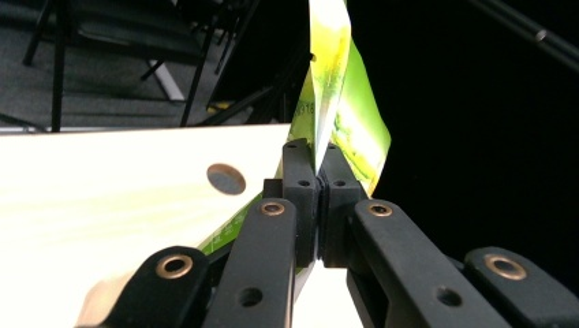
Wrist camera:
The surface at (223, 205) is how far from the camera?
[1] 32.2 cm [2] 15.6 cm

[1]

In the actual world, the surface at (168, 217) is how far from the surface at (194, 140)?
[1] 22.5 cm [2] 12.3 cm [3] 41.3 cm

[2]

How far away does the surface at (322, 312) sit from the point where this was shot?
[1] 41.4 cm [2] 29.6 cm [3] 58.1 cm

[2]

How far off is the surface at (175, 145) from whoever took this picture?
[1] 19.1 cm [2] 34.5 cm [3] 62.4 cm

[2]

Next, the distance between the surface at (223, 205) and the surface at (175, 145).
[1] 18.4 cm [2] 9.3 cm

[2]

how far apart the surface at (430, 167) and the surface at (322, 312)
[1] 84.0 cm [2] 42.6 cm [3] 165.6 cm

[1]

